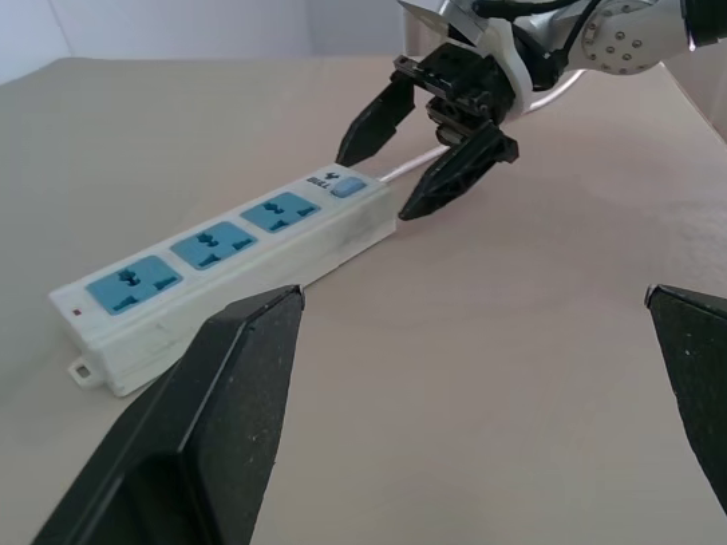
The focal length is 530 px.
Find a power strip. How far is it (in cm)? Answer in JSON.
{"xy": [134, 315], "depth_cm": 23.0}
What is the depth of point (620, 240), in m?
0.323
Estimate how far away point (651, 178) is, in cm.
38.4
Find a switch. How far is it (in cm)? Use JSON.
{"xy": [348, 185], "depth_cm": 31.3}
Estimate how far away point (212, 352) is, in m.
0.070
